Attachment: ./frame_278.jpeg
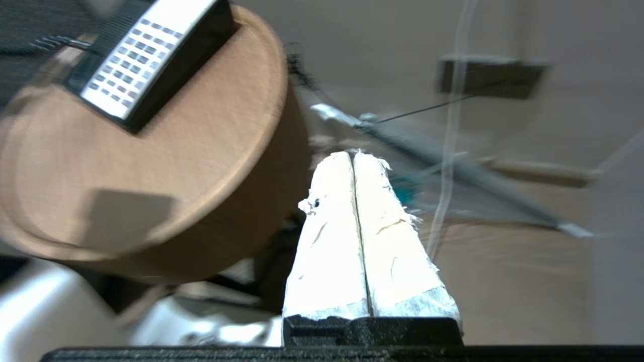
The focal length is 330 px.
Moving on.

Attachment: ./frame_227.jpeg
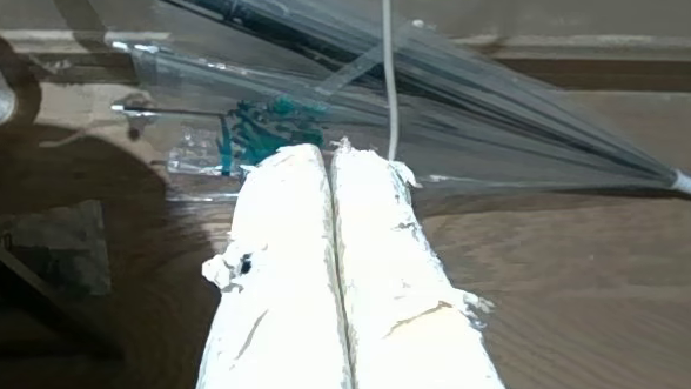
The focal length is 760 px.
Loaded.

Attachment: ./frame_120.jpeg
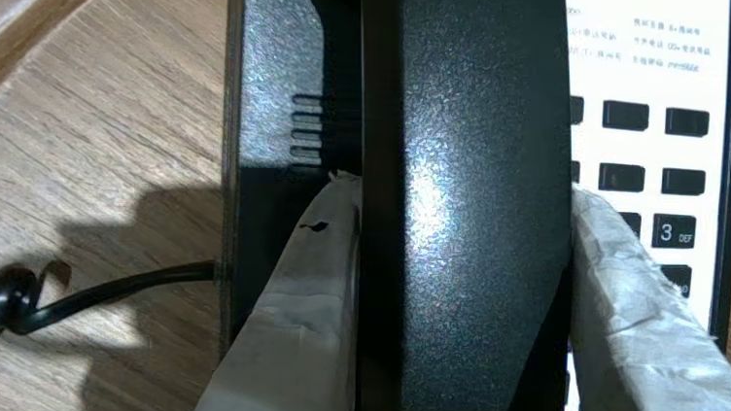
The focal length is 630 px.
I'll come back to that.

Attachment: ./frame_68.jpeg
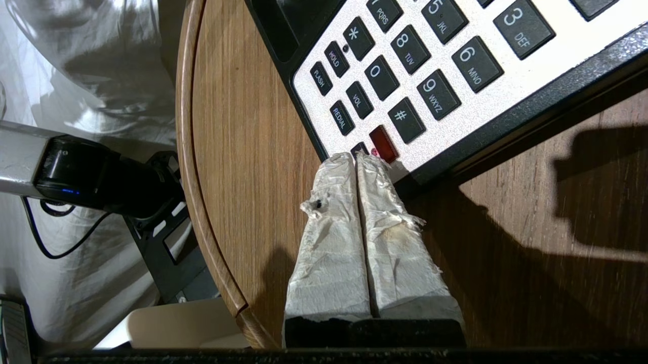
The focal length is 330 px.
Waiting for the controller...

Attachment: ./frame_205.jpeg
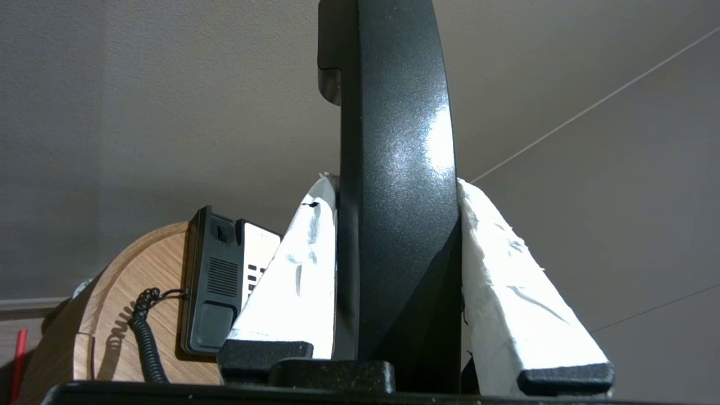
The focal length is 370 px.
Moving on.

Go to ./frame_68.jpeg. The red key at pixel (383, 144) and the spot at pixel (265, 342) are 18.3 cm apart.
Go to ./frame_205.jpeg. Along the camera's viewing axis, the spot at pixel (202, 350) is 44.9 cm out.
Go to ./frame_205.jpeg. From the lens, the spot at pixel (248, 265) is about 55.8 cm away.
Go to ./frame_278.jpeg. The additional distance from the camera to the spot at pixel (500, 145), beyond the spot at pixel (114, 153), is 38.2 cm.
